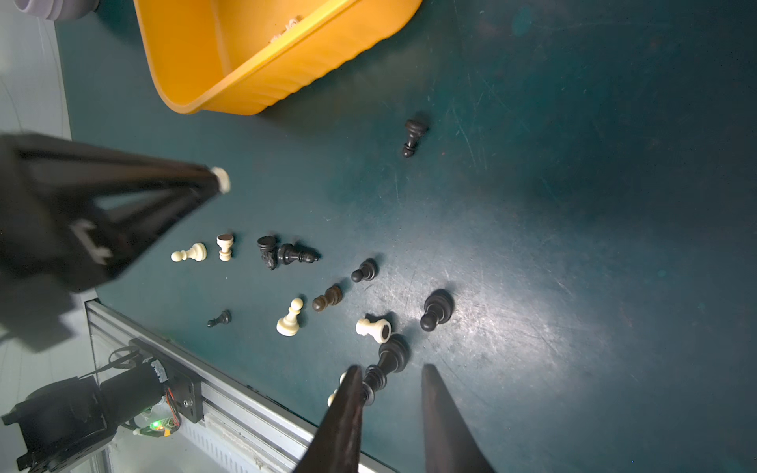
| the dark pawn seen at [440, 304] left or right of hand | Right. |
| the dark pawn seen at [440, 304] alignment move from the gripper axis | Right: 4.1 cm / down: 4.4 cm. |
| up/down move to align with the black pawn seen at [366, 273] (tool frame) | Down: 4.0 cm. |
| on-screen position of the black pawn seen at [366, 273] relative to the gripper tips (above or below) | Above. |
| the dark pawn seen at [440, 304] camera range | 19.5 cm. |
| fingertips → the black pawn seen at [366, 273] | 12.9 cm. |
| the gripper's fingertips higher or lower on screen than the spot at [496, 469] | Higher. |
